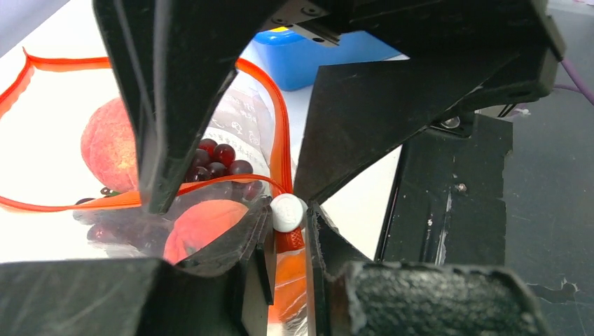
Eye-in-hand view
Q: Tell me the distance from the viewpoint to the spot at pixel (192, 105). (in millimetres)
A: 79 mm
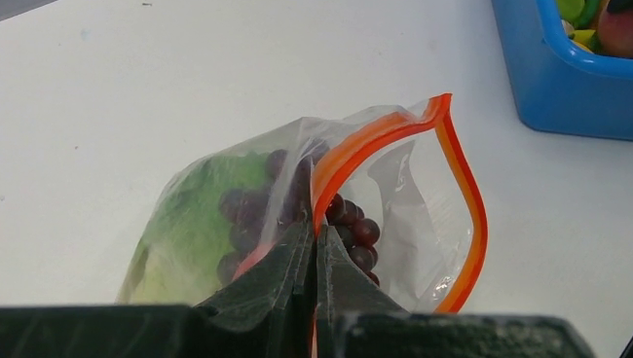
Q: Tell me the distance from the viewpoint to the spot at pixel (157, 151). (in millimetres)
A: 425 mm
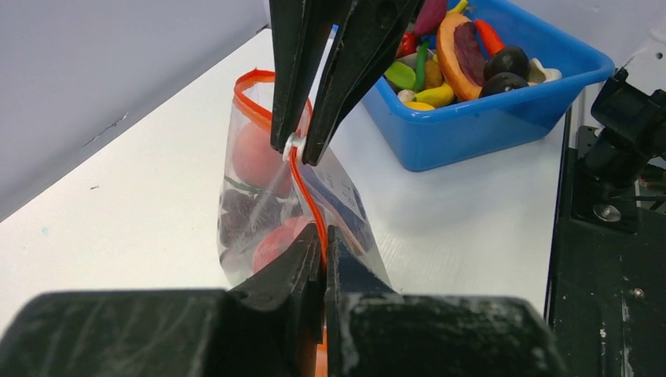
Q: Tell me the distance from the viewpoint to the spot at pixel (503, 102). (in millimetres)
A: 408 mm
